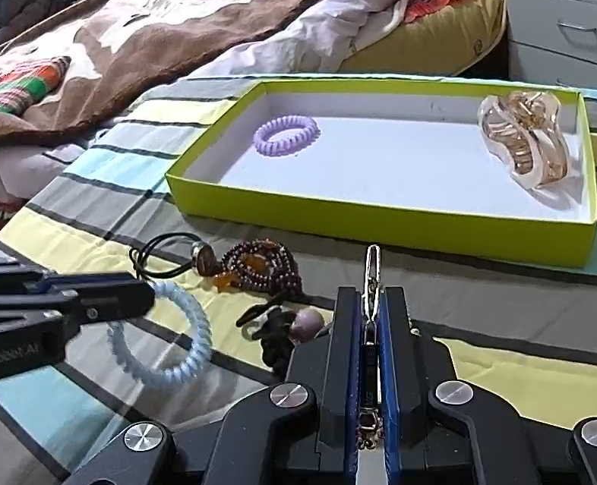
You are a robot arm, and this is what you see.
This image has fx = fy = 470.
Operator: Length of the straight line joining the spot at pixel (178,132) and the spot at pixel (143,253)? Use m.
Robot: The distance is about 0.174 m.
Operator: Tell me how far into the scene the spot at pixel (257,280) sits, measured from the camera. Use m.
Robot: I'd say 0.263 m.
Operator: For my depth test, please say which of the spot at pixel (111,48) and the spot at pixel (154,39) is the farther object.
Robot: The more distant is the spot at pixel (111,48).
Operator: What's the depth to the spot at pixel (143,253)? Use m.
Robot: It's about 0.310 m away.
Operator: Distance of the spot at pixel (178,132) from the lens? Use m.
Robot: 0.441 m from the camera.
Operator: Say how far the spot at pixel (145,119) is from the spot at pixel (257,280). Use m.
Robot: ~0.306 m
